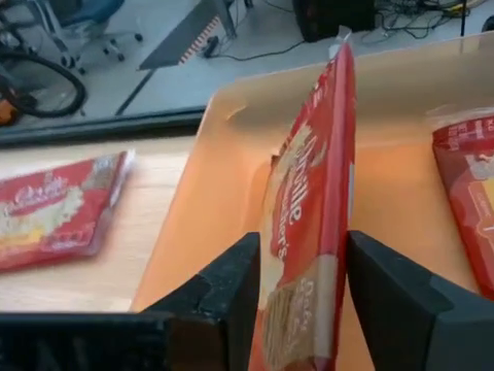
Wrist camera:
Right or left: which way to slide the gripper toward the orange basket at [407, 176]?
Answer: right
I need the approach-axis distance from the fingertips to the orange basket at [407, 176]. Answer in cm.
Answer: 10.4cm
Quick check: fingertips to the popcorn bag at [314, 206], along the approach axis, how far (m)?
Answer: 0.006m
